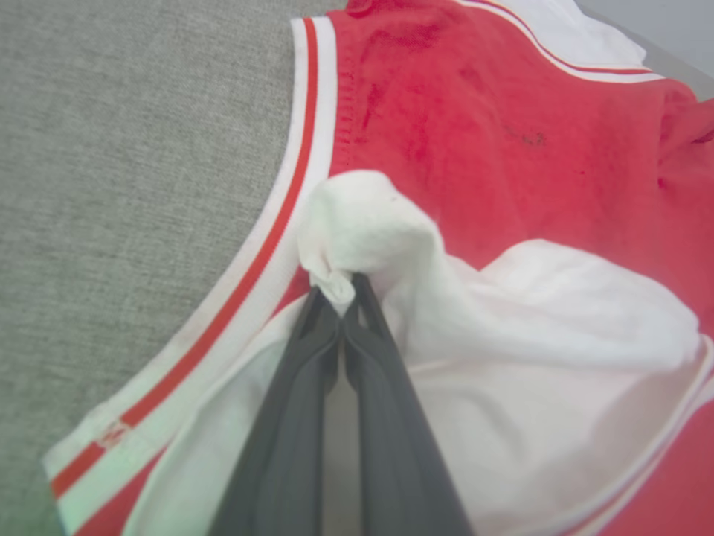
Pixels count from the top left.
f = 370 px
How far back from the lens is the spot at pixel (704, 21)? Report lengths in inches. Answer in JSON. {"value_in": 16.4}
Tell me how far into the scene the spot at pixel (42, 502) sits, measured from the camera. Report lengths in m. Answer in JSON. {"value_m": 0.074}
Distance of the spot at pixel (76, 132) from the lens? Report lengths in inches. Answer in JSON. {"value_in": 3.9}
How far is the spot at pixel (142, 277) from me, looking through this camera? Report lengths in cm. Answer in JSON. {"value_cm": 9.3}
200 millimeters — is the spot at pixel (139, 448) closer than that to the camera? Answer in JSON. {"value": true}
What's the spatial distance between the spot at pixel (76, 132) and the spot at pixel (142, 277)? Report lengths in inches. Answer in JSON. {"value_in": 1.9}
